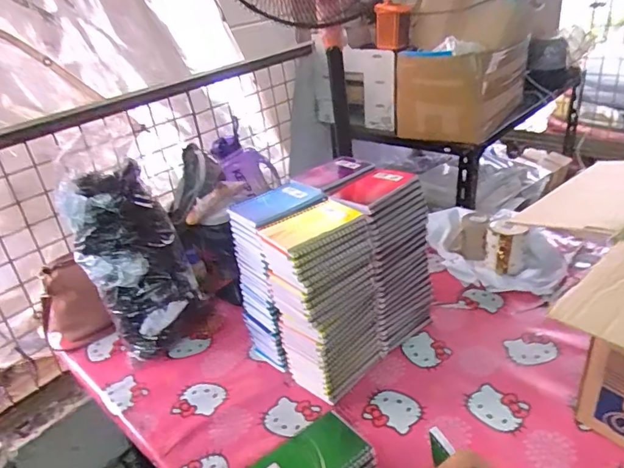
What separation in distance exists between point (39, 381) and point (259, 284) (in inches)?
24.79

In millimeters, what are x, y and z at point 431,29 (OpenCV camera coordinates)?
(293, -501, 1189)

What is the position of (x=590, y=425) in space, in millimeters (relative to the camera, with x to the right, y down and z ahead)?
(376, 259, 657)

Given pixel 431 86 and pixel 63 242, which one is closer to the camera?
pixel 63 242

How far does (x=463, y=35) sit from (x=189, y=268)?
851 millimetres

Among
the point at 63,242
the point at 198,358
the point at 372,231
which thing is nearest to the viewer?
the point at 372,231

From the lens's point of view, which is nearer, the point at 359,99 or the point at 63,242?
the point at 63,242

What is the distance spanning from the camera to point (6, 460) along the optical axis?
0.995m

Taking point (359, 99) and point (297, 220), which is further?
point (359, 99)

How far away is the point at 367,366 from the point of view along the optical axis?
80.4cm

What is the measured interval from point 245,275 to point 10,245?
0.518 meters

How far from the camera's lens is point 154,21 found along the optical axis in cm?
154.9

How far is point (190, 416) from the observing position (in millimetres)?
761

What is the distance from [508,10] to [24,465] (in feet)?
4.860

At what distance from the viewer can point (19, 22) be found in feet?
3.973

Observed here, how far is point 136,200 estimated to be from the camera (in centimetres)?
85.0

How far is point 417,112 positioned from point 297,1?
0.410 meters

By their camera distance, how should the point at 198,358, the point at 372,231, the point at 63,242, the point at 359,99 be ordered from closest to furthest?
the point at 372,231 → the point at 198,358 → the point at 63,242 → the point at 359,99

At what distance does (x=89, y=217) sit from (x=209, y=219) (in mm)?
263

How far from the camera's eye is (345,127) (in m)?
1.472

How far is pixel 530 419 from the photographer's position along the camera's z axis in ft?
2.249

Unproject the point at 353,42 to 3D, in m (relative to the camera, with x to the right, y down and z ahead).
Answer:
(0.118, -0.540, 1.372)

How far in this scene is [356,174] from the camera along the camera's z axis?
834mm
